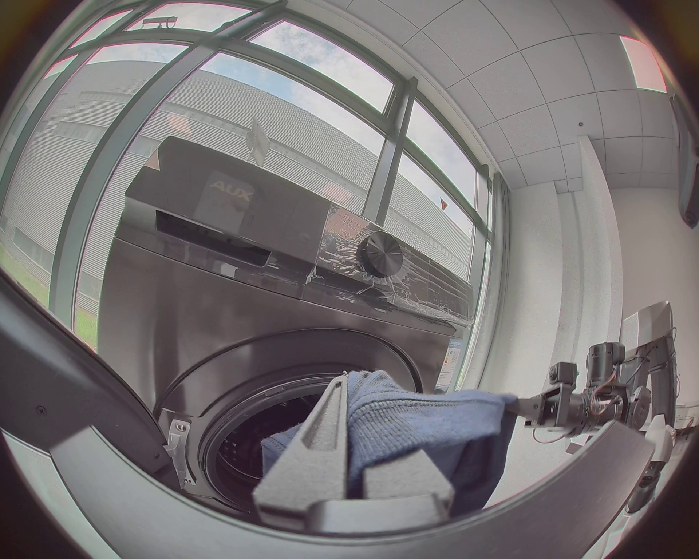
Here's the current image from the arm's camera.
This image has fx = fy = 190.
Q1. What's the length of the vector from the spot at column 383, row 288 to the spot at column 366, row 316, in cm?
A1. 4.2

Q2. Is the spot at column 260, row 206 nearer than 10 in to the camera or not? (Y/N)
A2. Y.

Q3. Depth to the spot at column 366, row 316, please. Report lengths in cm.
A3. 23.5

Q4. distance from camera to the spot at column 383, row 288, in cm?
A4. 23.7

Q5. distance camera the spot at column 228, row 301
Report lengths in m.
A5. 0.162

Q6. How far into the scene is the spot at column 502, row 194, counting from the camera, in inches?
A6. 75.3

